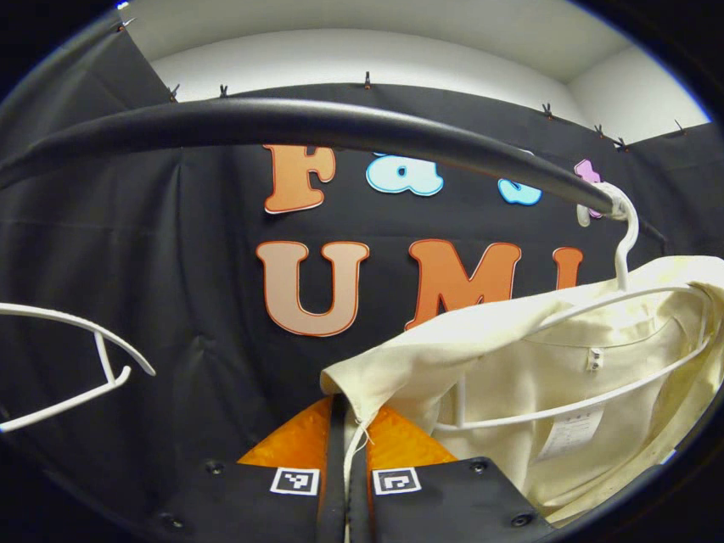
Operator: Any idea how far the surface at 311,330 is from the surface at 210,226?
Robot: 0.549 meters.
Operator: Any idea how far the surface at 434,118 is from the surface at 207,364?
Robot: 1.294 meters.
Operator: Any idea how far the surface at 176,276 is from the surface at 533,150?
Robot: 1.413 meters.
